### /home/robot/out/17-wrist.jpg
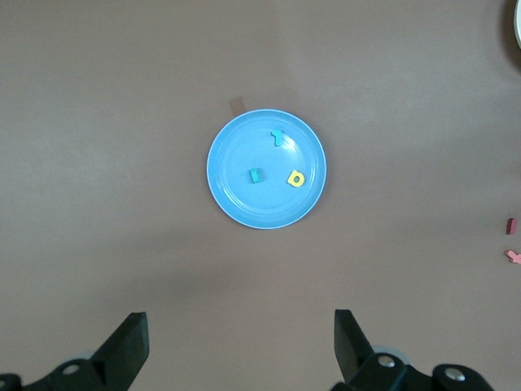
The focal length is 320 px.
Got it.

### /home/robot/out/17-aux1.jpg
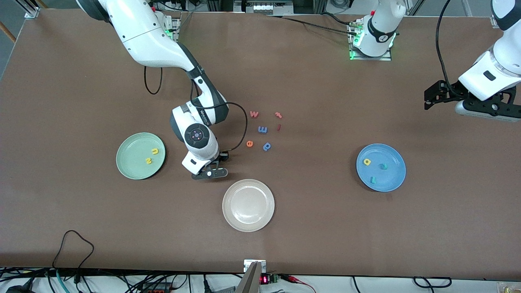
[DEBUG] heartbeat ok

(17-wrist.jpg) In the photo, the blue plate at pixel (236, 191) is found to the left of the gripper.
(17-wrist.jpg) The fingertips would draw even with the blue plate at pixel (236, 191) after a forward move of 0.386 m.
